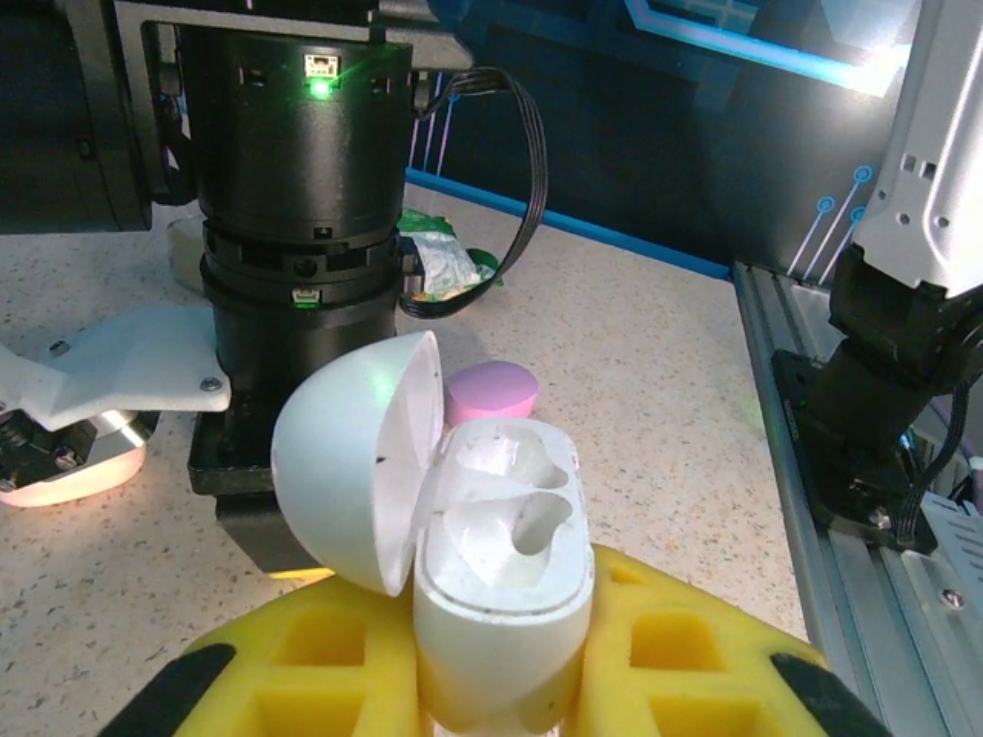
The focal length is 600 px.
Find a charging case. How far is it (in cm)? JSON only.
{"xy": [476, 510], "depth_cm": 7.0}
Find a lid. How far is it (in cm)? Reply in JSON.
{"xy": [357, 436], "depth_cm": 6.1}
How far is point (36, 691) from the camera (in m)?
0.194
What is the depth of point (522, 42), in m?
0.633
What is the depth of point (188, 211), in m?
0.492
